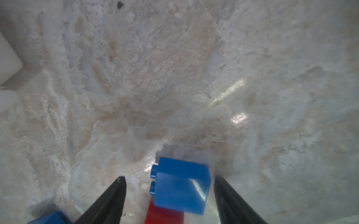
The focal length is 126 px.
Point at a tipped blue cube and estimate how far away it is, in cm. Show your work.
Pixel: (180, 185)
Endpoints: (155, 181), (209, 190)
Span in pixels = sqrt((209 - 155)^2 + (190 - 181)^2) = 55 px
Physical span: about 3.8 cm
Distance from the camera = focal length * physical span / span in pixels = 126 * 3.8 / 55 = 8.7 cm
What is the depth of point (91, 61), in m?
0.087
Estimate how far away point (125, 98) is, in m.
0.092
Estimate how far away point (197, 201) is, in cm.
8.9
